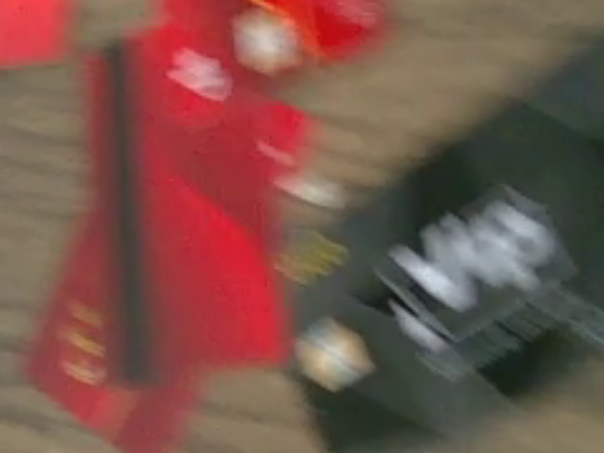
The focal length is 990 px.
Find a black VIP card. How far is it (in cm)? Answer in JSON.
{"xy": [567, 227], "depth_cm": 17.1}
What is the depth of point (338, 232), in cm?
19.9
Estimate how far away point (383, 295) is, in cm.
19.1
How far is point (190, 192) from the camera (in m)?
0.222
